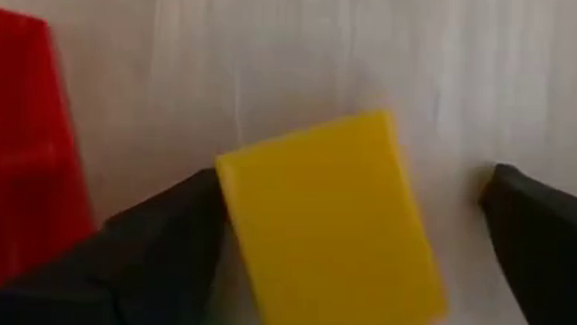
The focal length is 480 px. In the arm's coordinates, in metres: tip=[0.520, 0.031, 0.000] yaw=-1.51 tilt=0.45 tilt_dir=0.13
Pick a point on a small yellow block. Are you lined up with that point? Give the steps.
Small yellow block: at (315, 185)
Spot straight below the gripper: (357, 187)
Error right in the picture ≈ -0.009 m
Error up in the picture ≈ 0.003 m
Picture right, in the arm's axes = (cos(yaw), sin(yaw)) = (cos(-1.51), sin(-1.51)) = (0.061, -0.998)
Picture up, in the arm's axes = (-sin(yaw), cos(yaw)) = (0.998, 0.061)
Move = error right × picture right + error up × picture up = -0.009 × (0.061, -0.998) + 0.003 × (0.998, 0.061) = (0.002, 0.009) m
New position = tip + move = (0.520, 0.031) + (0.002, 0.009) = (0.522, 0.040) m
Length of the move = √(0.002² + 0.009²) = 0.009 m
Lined up (within 0.02 m)? 0.009 < 0.02, so yes
